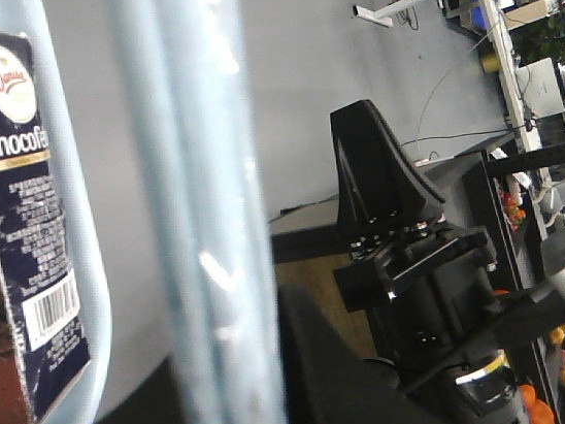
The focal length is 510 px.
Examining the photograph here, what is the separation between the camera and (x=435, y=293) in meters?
0.262

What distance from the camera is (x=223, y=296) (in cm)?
10.2

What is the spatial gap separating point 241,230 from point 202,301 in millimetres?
43

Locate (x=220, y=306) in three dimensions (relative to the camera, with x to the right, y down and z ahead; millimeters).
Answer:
(-13, 19, 102)

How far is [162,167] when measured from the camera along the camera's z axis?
5.9 cm

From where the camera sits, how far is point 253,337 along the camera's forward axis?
0.223 feet

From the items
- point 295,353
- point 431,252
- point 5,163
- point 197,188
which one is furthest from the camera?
point 431,252

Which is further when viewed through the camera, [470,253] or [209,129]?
[470,253]

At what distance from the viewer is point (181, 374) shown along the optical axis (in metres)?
0.081

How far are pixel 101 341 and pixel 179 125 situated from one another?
207mm

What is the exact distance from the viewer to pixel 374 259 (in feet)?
0.745

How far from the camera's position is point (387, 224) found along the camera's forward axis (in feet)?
0.885

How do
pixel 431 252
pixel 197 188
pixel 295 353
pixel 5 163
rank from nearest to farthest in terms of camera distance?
pixel 197 188
pixel 295 353
pixel 5 163
pixel 431 252

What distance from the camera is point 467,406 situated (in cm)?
26.4

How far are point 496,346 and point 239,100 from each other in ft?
0.801

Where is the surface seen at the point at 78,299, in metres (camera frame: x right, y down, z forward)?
(-0.077, 0.033, 0.191)

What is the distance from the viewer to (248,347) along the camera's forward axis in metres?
0.068

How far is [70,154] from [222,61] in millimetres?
164

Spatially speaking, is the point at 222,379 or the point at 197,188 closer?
the point at 197,188

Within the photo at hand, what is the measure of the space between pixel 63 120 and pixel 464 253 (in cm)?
20.0

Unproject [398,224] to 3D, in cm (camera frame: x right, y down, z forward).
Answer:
(5.9, 0.6, 26.7)

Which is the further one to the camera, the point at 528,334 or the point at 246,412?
the point at 528,334

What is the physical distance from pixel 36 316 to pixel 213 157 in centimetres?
11.8
